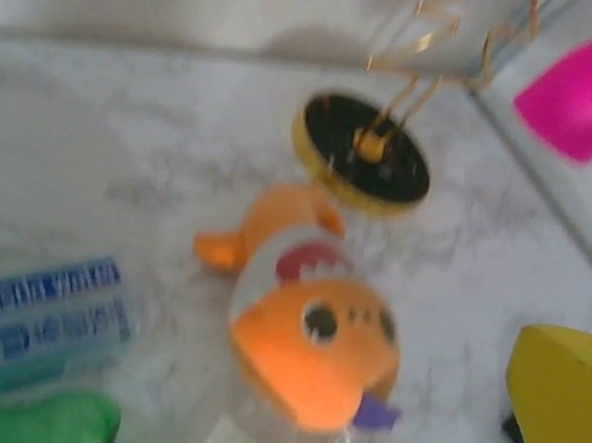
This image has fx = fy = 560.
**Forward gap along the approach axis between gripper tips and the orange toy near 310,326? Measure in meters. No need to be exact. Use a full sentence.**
For the fingertips to be even with the orange toy near 310,326, the arm must advance 0.16 meters.

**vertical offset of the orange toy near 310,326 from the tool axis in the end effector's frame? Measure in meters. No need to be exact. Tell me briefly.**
Move 0.15 meters down.

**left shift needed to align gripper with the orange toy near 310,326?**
No

